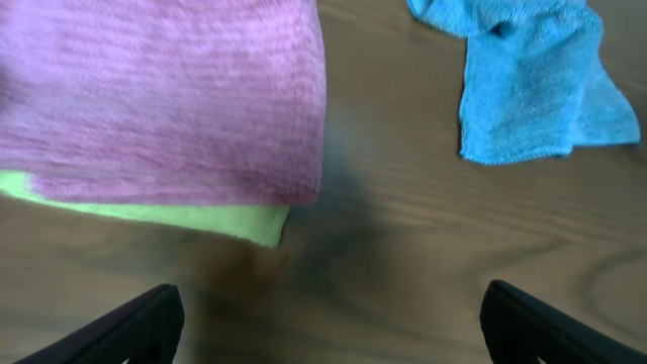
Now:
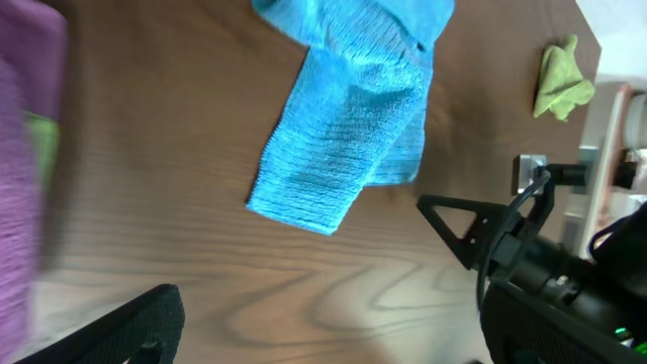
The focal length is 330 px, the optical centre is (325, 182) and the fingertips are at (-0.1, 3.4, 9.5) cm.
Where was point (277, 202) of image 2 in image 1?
[490, 149]
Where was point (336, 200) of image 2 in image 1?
[555, 119]
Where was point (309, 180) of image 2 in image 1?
[515, 120]
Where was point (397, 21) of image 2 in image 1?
out of view
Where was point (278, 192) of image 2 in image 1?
[487, 141]
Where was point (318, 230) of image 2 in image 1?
[550, 151]
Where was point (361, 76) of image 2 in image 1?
[523, 49]
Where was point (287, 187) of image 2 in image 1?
[494, 136]
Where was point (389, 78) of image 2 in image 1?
[553, 31]
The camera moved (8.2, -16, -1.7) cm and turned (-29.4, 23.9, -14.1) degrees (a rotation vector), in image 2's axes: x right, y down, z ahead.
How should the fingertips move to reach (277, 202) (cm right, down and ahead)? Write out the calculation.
Same point in image 1: (490, 149)
Lens distortion: small
With the camera's turn undone = (490, 149) rotated by (29.4, -23.9, 14.1) degrees = (377, -3)
Disparity in y = -3 − 202 = -205 px
Pixels from centre = -3 − 182 = -185 px
Depth = (focal length × move down − pixels from centre × move ahead) / disparity = (330 × (-16) − (-185) × (-1.7)) / (-205) = (-5280 − 314.5) / (-205) = -5594.5 / (-205) = 27.3 cm
Right of the camera = (x − centre x) × depth / focal length = (277 − 325) × 27.3 / 330 = -4.0 cm
Down from the camera = (y − centre y) × depth / focal length = (202 − 182) × 27.3 / 330 = 1.7 cm
Offset = (right, down, depth) − fingertips = (-4.0, 1.7, 27.3) − (-0.1, 3.4, 9.5) = (-3.9, -1.7, 17.8) cm
If I closed now, would that point be between the fingertips? no
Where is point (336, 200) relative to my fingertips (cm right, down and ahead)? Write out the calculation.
Same point in image 1: (555, 119)
Lens distortion: small
With the camera's turn undone = (555, 119) rotated by (29.4, -23.9, 14.1) degrees = (441, -11)
Disparity in y = -11 − 200 = -211 px
Pixels from centre = -11 − 182 = -193 px
Depth = (focal length × move down − pixels from centre × move ahead) / disparity = (330 × (-16) − (-193) × (-1.7)) / (-211) = (-5280 − 328.1) / (-211) = -5608.1 / (-211) = 26.6 cm
Right of the camera = (x − centre x) × depth / focal length = (336 − 325) × 26.6 / 330 = 0.9 cm
Down from the camera = (y − centre y) × depth / focal length = (200 − 182) × 26.6 / 330 = 1.5 cm
Offset = (right, down, depth) − fingertips = (0.9, 1.5, 26.6) − (-0.1, 3.4, 9.5) = (1.0, -1.9, 17.1) cm
If I closed now, would that point be between the fingertips? no
